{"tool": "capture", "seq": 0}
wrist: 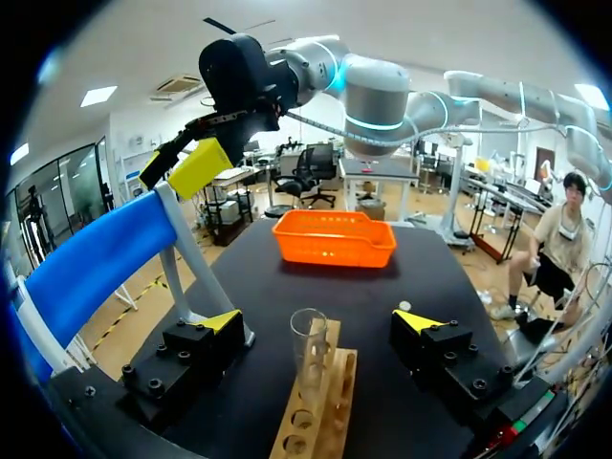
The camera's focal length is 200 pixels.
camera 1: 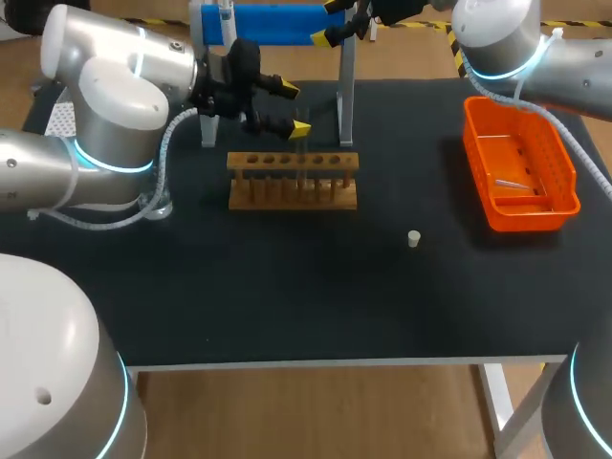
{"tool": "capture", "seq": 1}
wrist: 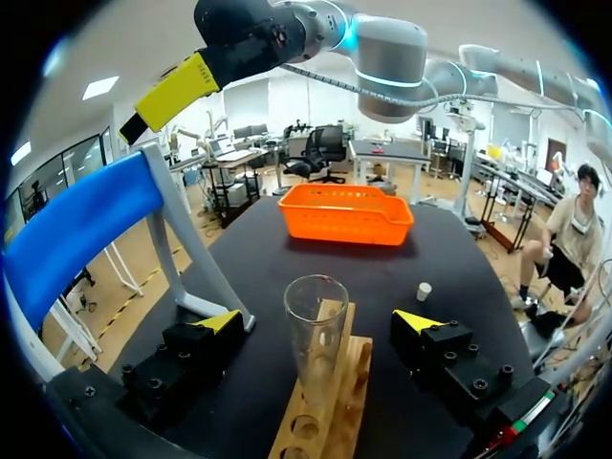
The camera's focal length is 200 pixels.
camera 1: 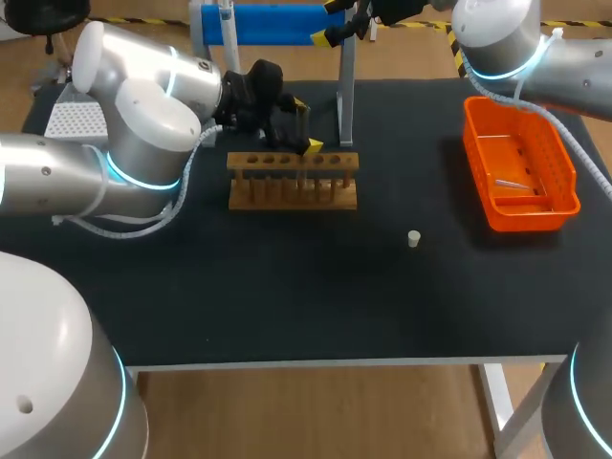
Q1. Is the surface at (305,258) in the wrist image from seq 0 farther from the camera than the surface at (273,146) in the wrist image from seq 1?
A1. no

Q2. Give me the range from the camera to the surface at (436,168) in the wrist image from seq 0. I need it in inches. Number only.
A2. 149.6

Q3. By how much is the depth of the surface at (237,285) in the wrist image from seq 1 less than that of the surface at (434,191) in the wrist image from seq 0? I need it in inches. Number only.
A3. 149.4

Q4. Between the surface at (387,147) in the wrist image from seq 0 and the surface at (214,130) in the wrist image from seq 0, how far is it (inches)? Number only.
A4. 10.2

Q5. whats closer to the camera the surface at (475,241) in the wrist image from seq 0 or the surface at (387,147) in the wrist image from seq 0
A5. surface at (387,147) in the wrist image from seq 0

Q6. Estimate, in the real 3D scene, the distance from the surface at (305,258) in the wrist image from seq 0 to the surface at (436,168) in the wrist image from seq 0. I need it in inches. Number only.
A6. 180.7

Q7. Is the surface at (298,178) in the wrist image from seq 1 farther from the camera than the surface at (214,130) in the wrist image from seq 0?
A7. yes

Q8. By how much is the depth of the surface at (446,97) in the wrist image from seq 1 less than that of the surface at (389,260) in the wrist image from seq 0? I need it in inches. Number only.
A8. 11.3

